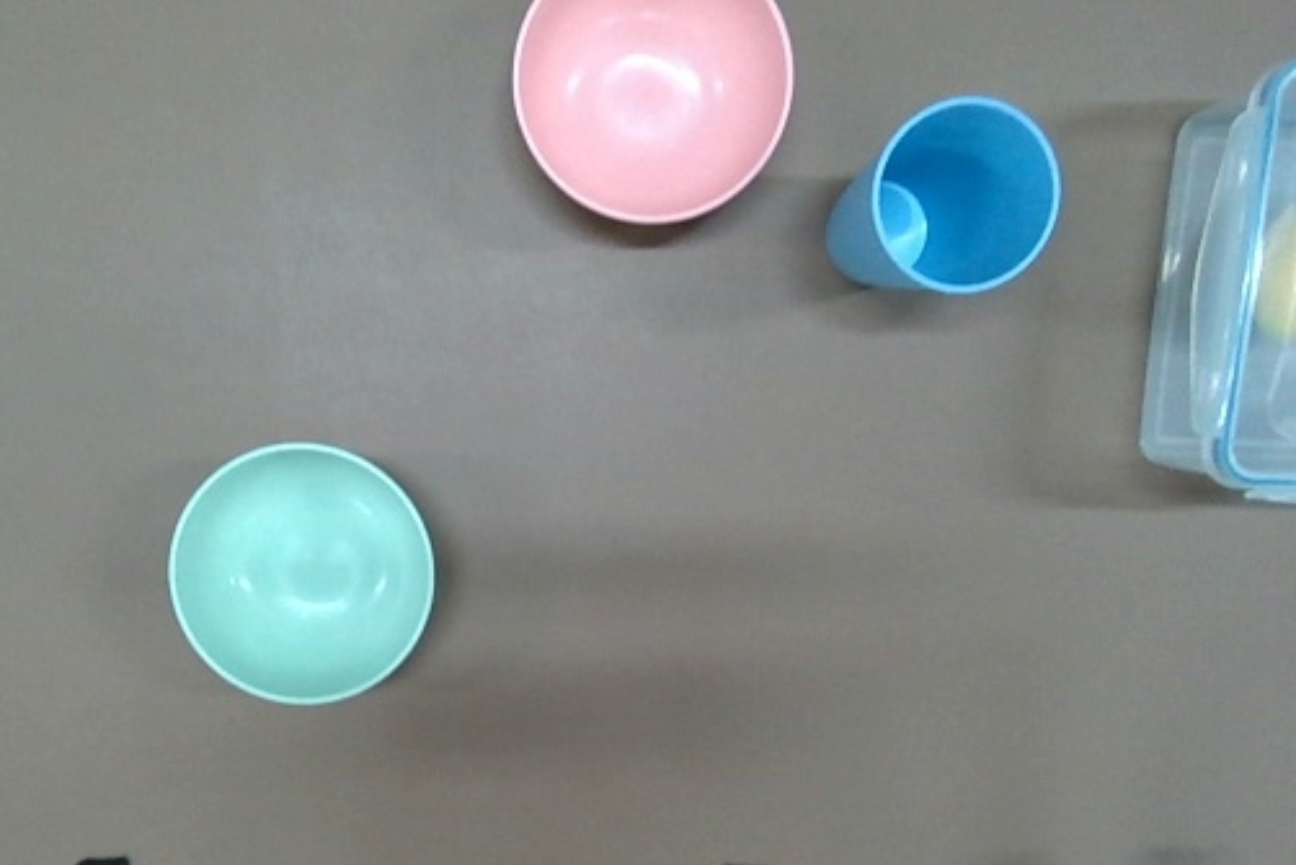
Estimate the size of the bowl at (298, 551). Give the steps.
Actual size ~ 13.7 cm
Opposite edges: (209, 480), (397, 668)
Size in pixels = sqrt((397 - 209)**2 + (668 - 480)**2) = 266 px
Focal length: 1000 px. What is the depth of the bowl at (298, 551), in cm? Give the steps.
Depth = focal length * actual size / size in pixels = 1000 * 13.7 / 266 = 51.5 cm
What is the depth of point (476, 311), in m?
0.540
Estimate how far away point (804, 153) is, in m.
0.529
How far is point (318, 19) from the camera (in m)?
0.519
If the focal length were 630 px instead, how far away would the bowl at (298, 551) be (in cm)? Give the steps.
Depth = focal length * actual size / size in pixels = 630 * 13.7 / 266 = 32.4 cm
